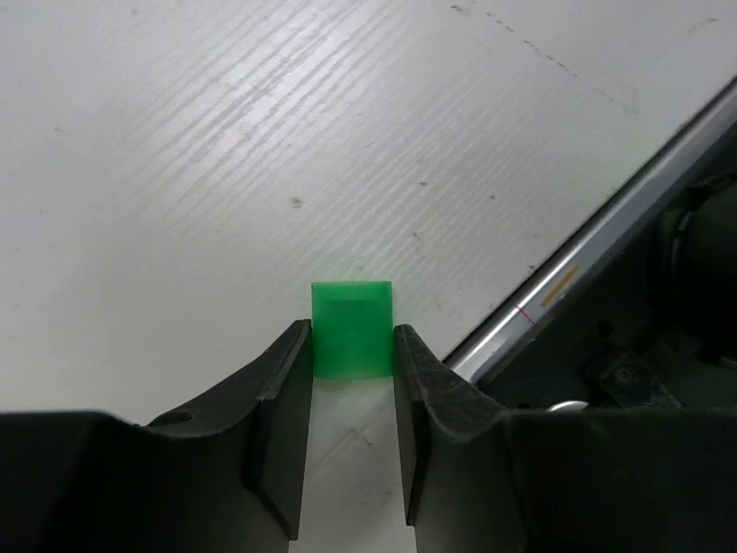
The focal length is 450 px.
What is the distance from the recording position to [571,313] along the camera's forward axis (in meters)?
0.153

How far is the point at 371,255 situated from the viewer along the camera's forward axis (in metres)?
0.152

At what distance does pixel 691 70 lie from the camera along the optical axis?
0.161 m

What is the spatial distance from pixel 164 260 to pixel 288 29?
3.43 inches

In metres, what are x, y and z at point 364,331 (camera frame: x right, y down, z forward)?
(-0.002, 0.015, 0.143)

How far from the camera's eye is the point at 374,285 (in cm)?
14.3

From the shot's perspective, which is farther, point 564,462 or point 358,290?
point 358,290

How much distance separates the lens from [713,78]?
16.2cm

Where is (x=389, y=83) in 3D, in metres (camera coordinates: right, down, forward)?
(0.006, -0.068, 0.152)

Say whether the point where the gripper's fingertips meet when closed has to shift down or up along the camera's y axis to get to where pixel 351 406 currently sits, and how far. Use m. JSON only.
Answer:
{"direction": "down", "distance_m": 0.025}

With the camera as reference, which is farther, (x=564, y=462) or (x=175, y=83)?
(x=175, y=83)

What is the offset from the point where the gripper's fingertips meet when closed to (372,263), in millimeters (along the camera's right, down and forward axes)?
(6, -23, 3)

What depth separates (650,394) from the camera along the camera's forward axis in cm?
15.0

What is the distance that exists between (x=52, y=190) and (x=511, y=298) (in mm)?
156

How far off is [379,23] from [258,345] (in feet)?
0.380

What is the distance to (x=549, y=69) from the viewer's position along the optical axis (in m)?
0.157

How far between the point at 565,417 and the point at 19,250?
16.9cm

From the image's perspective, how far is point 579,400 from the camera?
0.154m

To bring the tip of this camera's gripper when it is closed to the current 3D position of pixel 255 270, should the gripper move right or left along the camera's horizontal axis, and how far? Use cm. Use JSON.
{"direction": "left", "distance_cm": 3.3}

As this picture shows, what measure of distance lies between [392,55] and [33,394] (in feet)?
0.531

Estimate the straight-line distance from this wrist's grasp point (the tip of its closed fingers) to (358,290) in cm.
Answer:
1.6

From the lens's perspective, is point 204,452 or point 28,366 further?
point 28,366

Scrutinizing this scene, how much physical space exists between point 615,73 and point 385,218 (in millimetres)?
98

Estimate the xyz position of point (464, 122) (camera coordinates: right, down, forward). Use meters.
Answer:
(0.032, -0.055, 0.155)

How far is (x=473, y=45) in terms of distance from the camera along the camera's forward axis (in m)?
0.155
